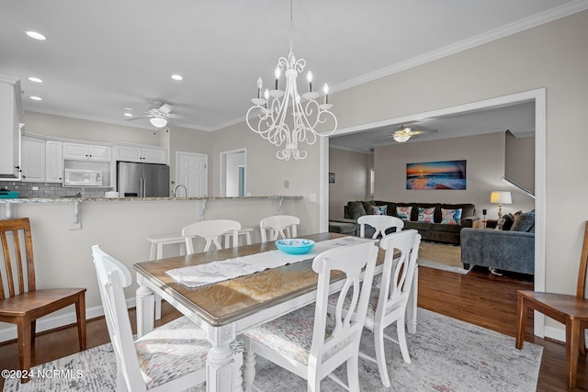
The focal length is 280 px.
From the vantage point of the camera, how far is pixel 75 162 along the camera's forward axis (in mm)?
5160

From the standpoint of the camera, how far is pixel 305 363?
1297 millimetres

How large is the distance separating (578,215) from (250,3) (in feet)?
10.1

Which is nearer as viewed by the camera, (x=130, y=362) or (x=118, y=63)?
(x=130, y=362)

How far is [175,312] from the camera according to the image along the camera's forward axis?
2754 mm

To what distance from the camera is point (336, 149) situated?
27.2ft

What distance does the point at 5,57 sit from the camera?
3.02 meters

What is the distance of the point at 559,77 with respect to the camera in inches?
88.7

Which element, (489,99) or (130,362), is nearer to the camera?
(130,362)

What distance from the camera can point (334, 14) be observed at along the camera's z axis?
228 centimetres

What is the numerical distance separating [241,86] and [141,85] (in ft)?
4.52

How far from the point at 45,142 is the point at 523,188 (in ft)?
30.6

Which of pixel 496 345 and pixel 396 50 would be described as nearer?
pixel 496 345

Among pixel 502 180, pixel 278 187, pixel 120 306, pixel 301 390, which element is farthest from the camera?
pixel 502 180

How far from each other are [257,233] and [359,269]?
264 centimetres

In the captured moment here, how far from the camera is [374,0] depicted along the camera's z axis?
2102 mm

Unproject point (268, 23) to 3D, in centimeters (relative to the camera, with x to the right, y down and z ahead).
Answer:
(-22, -151, 242)

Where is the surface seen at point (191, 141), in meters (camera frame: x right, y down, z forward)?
(-2.27, -1.20, 6.14)

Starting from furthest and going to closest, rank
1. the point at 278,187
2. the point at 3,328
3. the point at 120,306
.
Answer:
the point at 278,187
the point at 3,328
the point at 120,306

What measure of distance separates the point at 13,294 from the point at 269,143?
3.67 m

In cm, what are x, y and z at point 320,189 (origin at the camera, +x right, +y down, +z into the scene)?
(38, -9, 400)

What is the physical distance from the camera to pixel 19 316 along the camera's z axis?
67.1 inches

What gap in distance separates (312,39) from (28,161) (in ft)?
16.3
